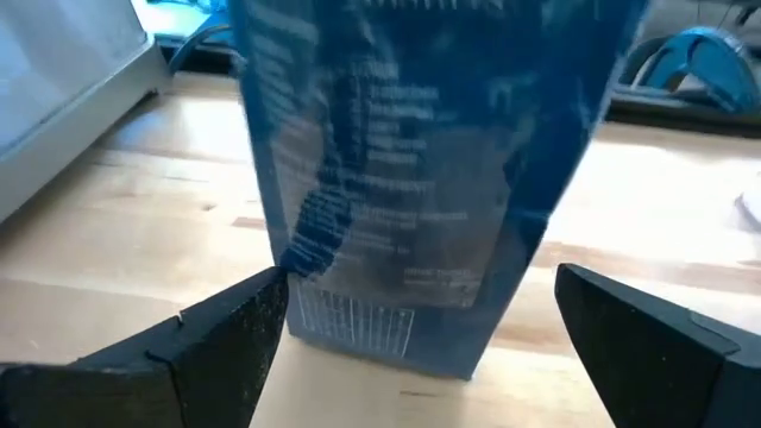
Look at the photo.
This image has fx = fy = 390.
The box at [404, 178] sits 7.6 centimetres from the camera.
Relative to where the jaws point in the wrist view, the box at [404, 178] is 3.6 centimetres up.
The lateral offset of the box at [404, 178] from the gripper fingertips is 0.7 centimetres left.
